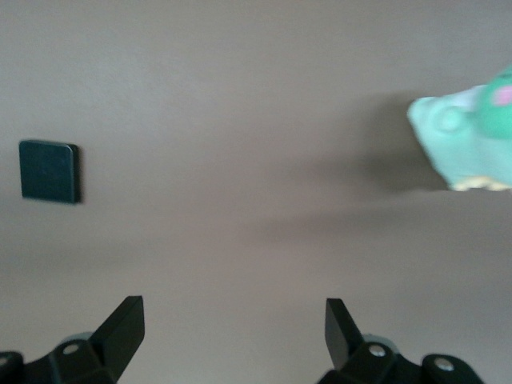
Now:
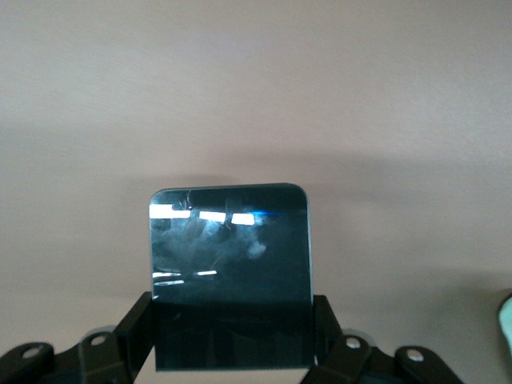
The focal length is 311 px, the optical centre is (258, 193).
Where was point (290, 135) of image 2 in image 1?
[271, 37]
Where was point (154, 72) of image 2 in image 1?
[197, 19]
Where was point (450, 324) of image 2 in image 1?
[381, 129]
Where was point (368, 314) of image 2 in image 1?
[333, 131]
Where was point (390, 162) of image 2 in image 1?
[326, 41]
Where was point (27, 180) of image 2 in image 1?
[143, 89]
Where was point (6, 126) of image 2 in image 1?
[129, 63]
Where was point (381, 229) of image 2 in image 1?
[329, 80]
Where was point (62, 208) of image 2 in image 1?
[162, 101]
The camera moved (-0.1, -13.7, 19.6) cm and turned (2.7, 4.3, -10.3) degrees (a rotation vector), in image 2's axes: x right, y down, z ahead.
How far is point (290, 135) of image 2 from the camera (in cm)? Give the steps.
Same point in image 1: (271, 37)
Lens distortion: small
With the camera's turn undone = (271, 37) rotated by (-2.7, -4.3, 10.3) degrees = (273, 58)
Parallax in y = 58 - 135 = -77 px
Pixels from centre = 58 - 193 = -135 px
Depth = (focal length * move down - pixels from centre * move ahead) / parallax = (311 * (-13.7) - (-135) * 19.6) / (-77) = (-4260.7 - (-2646)) / (-77) = -1614.7 / (-77) = 21.0 cm
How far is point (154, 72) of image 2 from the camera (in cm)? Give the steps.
Same point in image 1: (197, 19)
Lens distortion: small
With the camera's turn undone = (197, 19) rotated by (-2.7, -4.3, 10.3) degrees = (205, 26)
Parallax in x = 205 - 154 = 51 px
Pixels from centre = 205 - 258 = -53 px
Depth = (focal length * move right - pixels from centre * move ahead) / parallax = (311 * (-0.1) - (-53) * 19.6) / 51 = (-31.1 - (-1038.8)) / 51 = 1007.7 / 51 = 19.8 cm
